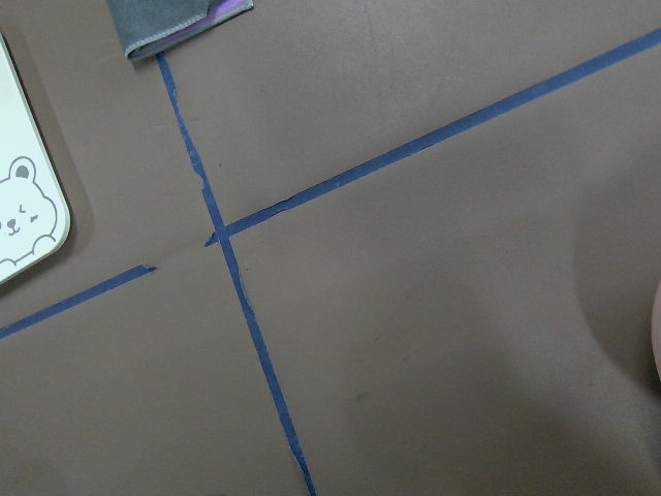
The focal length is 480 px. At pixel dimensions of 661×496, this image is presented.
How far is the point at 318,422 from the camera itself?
1.301 feet

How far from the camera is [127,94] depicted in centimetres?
45.2

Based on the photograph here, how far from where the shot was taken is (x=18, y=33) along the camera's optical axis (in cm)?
48.9

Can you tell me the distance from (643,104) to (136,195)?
1.383 ft

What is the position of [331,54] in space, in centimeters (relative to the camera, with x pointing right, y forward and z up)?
(-0.1, 39.9, 16.1)

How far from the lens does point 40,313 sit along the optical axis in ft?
1.559

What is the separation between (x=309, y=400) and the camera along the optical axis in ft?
1.309

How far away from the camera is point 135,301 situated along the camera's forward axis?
1.464ft

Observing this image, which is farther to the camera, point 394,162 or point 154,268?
point 154,268

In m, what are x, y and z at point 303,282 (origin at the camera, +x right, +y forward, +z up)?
(-0.024, 0.402, -0.030)

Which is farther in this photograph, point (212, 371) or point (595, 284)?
point (212, 371)

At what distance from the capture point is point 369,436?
1.264 ft

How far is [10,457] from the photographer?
0.483 meters

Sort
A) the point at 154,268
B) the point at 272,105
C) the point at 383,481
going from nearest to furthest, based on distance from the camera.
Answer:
the point at 383,481
the point at 272,105
the point at 154,268

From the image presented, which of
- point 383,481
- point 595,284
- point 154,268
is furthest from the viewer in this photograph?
point 154,268

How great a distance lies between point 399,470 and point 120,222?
331 mm

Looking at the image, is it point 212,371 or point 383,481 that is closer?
point 383,481

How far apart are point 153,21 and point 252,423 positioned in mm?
368

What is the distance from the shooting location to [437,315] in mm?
373

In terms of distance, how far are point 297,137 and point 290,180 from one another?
36 mm

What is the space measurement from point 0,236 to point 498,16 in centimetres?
51.1

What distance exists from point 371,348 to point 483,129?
0.193 meters

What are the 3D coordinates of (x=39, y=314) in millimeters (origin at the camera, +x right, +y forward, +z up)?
(-291, 476, -68)
